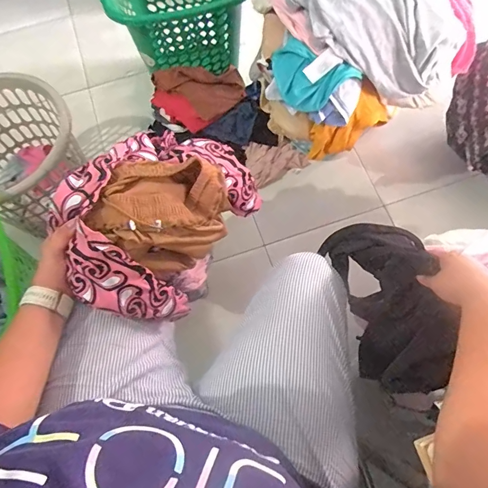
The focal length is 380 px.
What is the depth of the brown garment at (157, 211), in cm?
58.3
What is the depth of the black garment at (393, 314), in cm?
61.0
